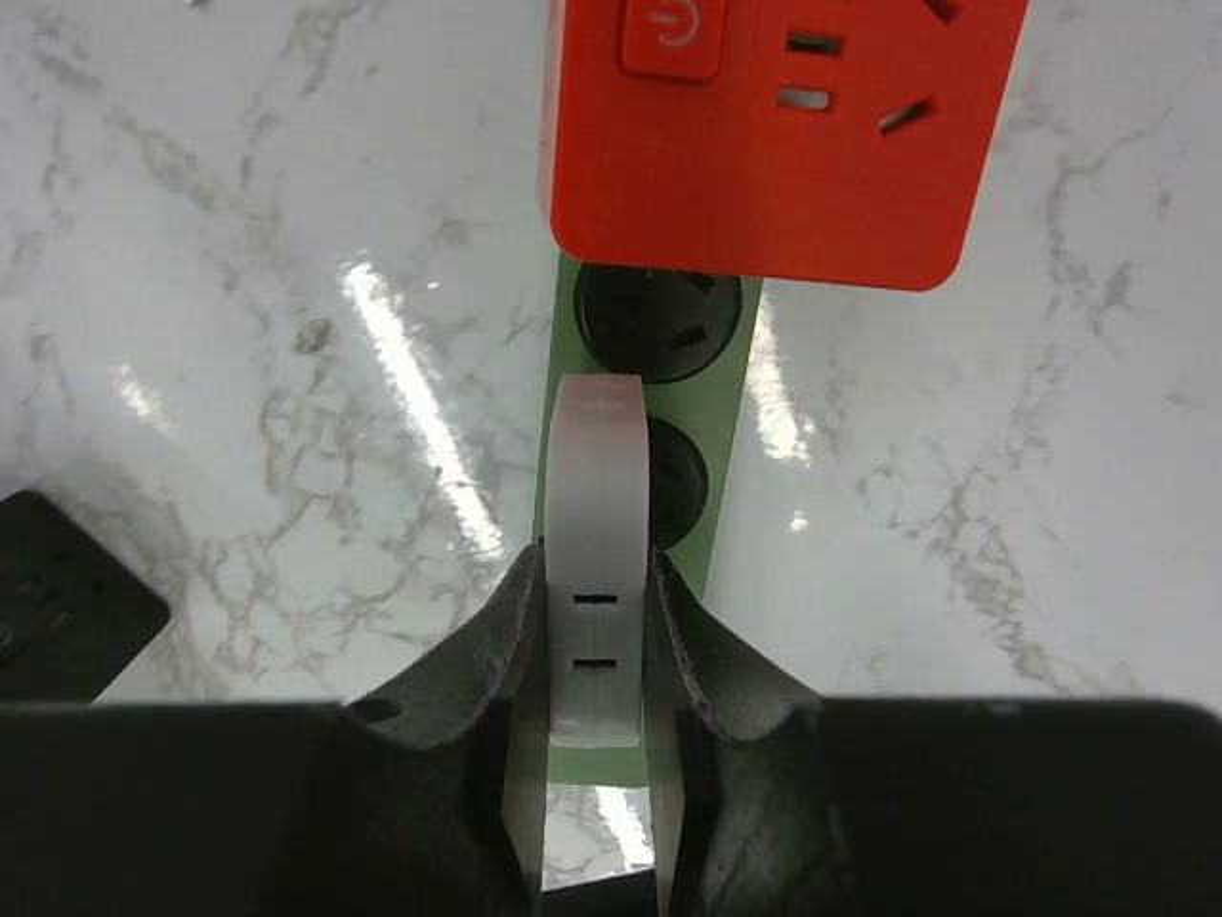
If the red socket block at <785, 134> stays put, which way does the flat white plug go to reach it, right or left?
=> right
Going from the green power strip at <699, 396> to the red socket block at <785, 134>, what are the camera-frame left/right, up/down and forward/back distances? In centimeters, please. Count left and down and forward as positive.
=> -0.6, -3.6, -5.7
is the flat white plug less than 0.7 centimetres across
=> no
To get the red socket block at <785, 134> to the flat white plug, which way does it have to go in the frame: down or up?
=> down
